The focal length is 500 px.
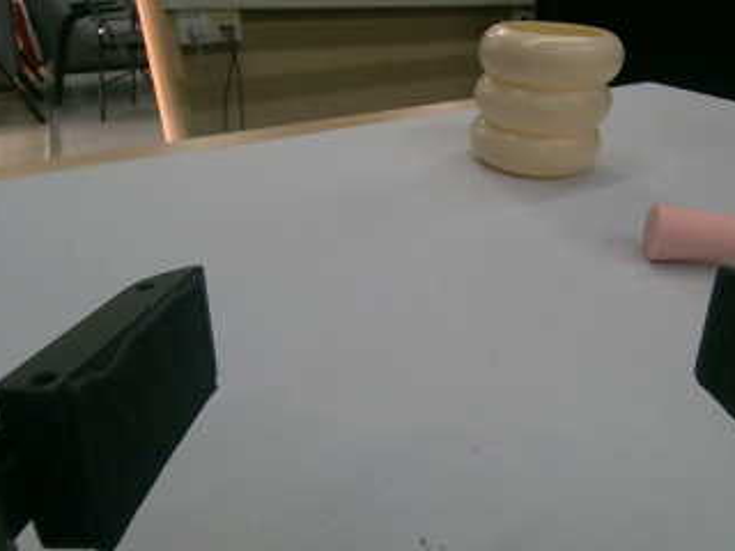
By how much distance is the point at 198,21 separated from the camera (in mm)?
1407

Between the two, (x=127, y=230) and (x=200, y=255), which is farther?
(x=127, y=230)

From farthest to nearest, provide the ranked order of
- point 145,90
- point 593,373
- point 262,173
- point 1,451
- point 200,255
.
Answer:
point 145,90, point 262,173, point 200,255, point 593,373, point 1,451

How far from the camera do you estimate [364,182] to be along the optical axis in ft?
1.220

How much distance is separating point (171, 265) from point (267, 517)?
164 mm

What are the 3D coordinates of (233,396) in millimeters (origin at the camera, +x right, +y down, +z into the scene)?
(-51, 46, 195)

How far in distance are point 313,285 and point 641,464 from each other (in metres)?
0.165

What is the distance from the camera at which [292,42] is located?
1.512 metres

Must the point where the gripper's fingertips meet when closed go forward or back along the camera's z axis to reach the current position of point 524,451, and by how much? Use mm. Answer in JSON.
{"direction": "forward", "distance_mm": 60}

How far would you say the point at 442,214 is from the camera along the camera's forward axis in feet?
1.074

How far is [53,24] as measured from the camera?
2927mm

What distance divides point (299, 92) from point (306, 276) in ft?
4.763

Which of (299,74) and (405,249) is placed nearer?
(405,249)

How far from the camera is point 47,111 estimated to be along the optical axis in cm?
306.0

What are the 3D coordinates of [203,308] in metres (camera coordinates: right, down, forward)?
(-0.028, 0.006, 0.089)

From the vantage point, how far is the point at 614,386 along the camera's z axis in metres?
0.195

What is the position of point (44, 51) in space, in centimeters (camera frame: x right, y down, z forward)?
(-188.7, -131.6, 304.9)

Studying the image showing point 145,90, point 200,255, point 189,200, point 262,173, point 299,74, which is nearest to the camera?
point 200,255

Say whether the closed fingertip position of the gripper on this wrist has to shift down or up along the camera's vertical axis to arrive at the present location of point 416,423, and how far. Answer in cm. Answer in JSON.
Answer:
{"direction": "down", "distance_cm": 5.2}

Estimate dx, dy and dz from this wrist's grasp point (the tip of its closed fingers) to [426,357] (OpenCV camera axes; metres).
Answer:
(0.008, 0.033, 0.101)

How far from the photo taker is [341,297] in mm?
249

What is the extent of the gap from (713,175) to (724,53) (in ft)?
1.534

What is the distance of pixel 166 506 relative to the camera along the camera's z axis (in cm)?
15.6

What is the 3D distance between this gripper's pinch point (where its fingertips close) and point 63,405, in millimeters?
75

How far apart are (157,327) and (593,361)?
0.609 feet

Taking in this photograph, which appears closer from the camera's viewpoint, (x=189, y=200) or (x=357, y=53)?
(x=189, y=200)

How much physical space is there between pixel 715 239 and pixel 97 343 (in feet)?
0.966
